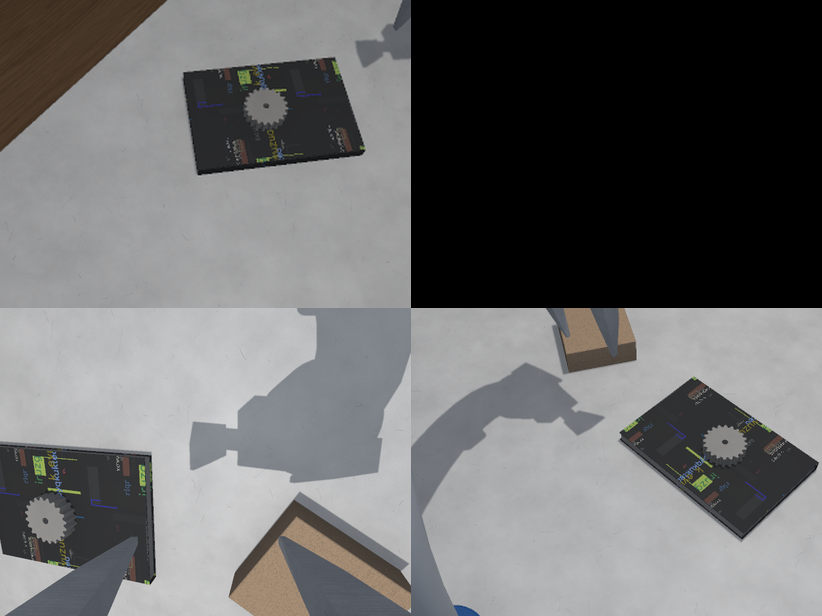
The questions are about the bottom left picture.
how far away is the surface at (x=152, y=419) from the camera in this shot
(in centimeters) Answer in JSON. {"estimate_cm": 25.7}
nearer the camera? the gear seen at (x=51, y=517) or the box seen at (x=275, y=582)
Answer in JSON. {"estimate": "box"}
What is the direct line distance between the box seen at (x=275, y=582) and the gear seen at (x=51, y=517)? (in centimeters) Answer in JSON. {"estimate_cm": 23.4}
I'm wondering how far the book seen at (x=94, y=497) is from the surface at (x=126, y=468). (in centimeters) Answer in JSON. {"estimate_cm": 5.4}
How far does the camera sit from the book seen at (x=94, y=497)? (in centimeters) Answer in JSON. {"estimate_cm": 27.8}
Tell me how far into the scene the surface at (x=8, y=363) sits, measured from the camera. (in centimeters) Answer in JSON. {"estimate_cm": 28.7}
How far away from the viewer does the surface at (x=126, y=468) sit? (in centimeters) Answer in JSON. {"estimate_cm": 26.0}
